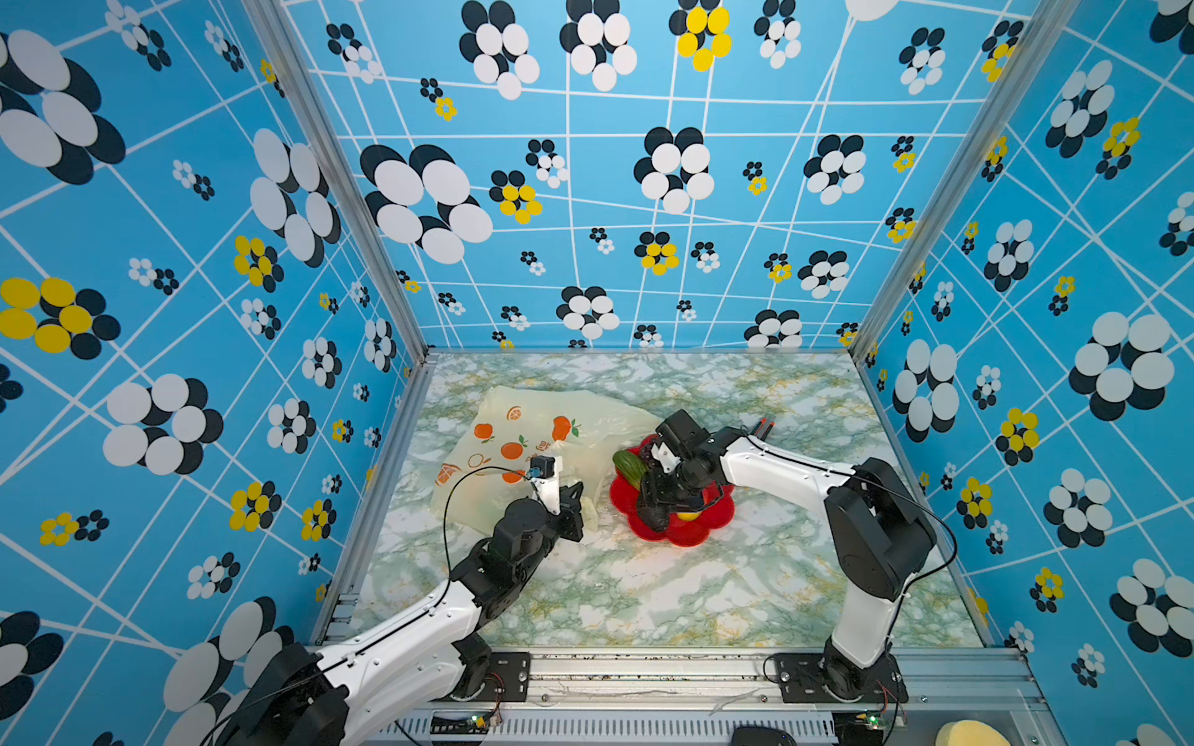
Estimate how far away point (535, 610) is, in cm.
82.5
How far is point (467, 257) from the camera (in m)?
1.057
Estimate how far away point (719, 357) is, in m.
1.219
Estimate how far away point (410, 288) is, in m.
1.116
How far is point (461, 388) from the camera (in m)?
1.153
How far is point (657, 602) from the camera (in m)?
0.834
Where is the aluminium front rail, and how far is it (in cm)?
(533, 686), 75.2 cm
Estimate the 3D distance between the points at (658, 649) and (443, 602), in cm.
41.2
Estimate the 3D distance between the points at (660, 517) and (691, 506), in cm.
12.6
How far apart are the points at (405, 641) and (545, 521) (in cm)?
20.7
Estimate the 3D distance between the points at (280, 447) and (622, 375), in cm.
73.0
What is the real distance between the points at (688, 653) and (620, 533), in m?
0.239
